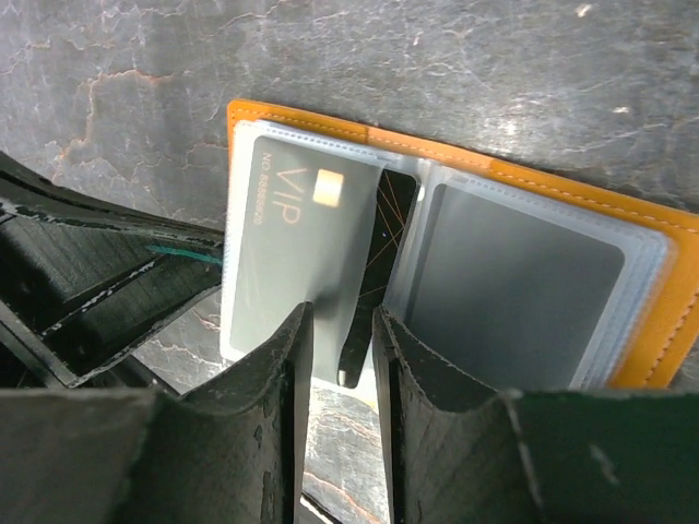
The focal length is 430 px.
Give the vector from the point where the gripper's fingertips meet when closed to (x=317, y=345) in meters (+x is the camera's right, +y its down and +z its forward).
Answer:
(-0.009, 0.012, 0.006)

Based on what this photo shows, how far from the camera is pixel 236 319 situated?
17.2 centimetres

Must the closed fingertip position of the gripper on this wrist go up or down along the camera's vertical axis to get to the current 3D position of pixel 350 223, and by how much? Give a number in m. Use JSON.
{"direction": "up", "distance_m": 0.031}

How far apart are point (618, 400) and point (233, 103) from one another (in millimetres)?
169

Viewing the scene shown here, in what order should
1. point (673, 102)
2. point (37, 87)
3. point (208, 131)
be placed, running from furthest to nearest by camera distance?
point (37, 87) → point (208, 131) → point (673, 102)

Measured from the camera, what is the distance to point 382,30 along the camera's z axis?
0.438 ft

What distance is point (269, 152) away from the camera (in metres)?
0.145

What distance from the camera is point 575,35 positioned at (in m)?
0.105

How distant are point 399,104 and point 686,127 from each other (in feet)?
0.247

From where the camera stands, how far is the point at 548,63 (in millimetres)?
110

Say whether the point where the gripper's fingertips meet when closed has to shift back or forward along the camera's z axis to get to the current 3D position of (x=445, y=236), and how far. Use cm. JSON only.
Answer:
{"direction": "back", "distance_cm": 2.2}

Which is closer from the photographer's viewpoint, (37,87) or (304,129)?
(304,129)

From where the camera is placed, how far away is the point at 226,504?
5.5 cm

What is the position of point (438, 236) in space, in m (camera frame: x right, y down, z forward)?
(0.027, -0.008, 0.128)

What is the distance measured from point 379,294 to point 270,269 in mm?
42

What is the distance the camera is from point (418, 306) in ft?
0.449

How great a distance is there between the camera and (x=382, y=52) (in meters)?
0.135

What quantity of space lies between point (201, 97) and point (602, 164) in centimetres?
16.1

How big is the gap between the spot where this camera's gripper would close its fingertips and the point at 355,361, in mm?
19

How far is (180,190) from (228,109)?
0.061 m

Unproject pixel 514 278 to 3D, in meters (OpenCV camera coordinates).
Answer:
(0.045, 0.004, 0.116)

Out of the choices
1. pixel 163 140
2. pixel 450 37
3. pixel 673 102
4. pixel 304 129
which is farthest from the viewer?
pixel 163 140

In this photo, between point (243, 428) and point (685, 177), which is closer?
point (243, 428)

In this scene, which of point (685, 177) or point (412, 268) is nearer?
point (685, 177)

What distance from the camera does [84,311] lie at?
0.513ft

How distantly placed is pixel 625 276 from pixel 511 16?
0.073 meters

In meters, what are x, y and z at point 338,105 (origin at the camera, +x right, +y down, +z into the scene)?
(-0.003, -0.055, 0.149)
